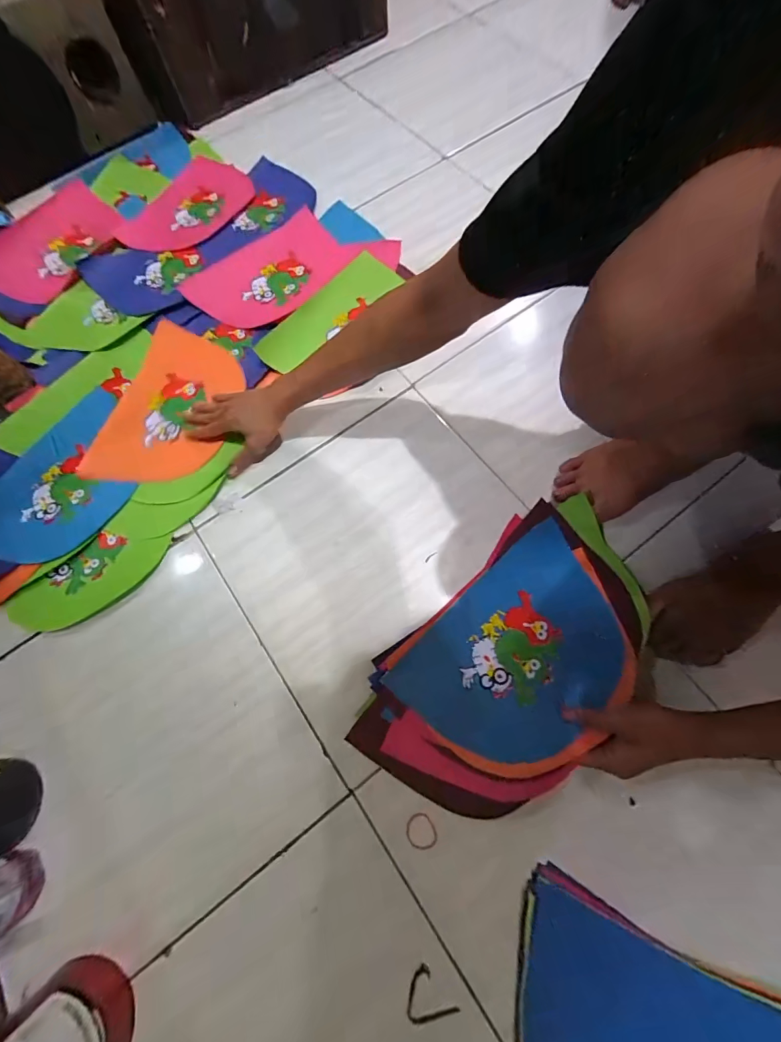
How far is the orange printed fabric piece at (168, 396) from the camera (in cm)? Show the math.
Endpoints: (172, 322), (83, 479)
Real size ≈ 29.0 cm
Size in pixels = sqrt((172 - 83)^2 + (479 - 322)^2) = 180 px
Focal length ≈ 390 px
Depth = focal length * real size / size in pixels = 390 * 29.0 / 180 = 62.8 cm
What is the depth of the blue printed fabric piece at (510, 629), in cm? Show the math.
Endpoints: (436, 734), (599, 582)
Real size ≈ 27.1 cm
Size in pixels = sqrt((599 - 436)^2 + (734 - 582)^2) = 223 px
Depth = focal length * real size / size in pixels = 390 * 27.1 / 223 = 47.4 cm
